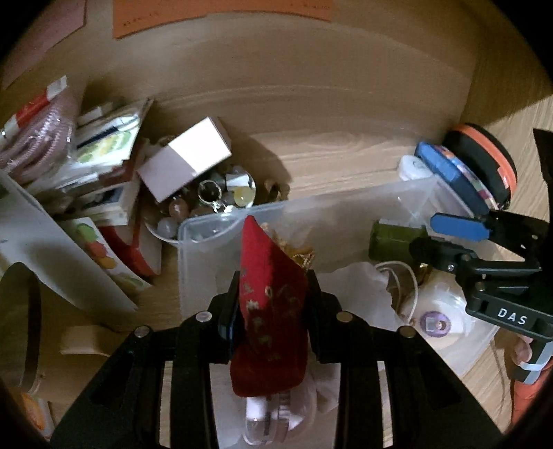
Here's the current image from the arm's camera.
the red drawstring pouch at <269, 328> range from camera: 8.1cm
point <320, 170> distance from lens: 27.1cm
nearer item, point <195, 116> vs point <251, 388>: point <251, 388>
